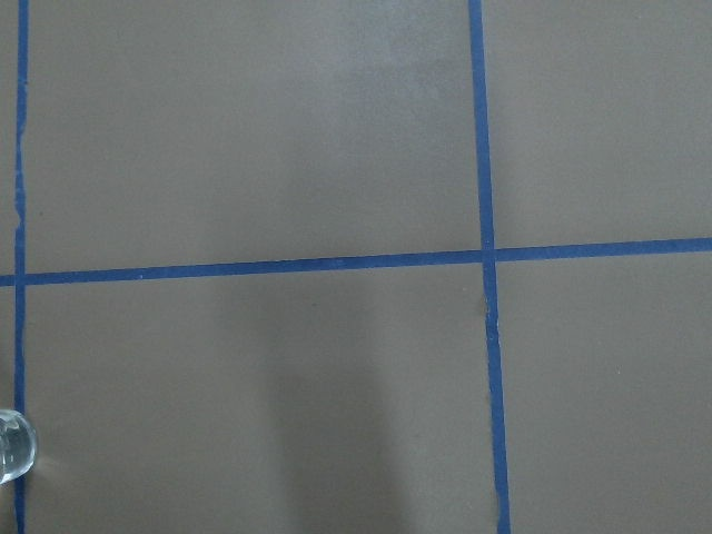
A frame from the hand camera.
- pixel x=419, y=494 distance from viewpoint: 39.9 cm.
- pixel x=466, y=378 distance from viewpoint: 40.0 cm.
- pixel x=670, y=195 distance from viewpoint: 39.0 cm.
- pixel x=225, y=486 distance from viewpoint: 41.7 cm.
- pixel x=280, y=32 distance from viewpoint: 43.3 cm.
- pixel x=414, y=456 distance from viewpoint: 40.1 cm.
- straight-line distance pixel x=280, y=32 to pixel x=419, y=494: 39.2 cm.
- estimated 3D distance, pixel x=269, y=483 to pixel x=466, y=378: 17.8 cm.
